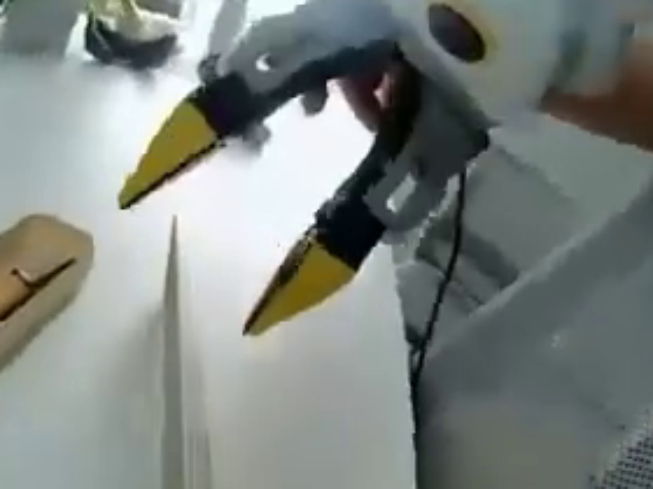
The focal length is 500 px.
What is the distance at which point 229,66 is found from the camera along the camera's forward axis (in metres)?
0.185

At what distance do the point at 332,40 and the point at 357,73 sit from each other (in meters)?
0.020

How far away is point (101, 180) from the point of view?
38.7 centimetres

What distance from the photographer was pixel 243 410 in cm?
23.9

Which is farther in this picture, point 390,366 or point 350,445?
point 390,366

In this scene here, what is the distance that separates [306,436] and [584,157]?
65.72 inches

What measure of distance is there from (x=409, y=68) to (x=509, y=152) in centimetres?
152.0

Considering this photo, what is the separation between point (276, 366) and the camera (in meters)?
0.282

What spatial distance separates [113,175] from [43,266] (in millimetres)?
187

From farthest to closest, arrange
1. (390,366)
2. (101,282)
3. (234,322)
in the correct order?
(390,366) → (234,322) → (101,282)

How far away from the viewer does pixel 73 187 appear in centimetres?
35.6

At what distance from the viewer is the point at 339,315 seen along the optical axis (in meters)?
0.371

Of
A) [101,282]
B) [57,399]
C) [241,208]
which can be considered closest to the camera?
[57,399]

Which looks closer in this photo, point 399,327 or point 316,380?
point 316,380

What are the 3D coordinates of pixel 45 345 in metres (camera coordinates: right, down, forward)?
(-0.136, 0.045, 0.209)

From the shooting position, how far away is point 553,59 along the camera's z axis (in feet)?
0.469

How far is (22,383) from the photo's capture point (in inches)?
7.21

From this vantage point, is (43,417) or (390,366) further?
(390,366)

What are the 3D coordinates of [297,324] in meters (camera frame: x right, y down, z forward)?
(-0.020, 0.054, 0.332)

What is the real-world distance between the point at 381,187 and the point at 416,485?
171 millimetres

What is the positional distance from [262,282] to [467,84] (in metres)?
0.229

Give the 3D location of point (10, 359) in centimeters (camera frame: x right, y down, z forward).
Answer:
(-14.5, 4.8, 19.0)

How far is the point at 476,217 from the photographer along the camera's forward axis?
1586 millimetres
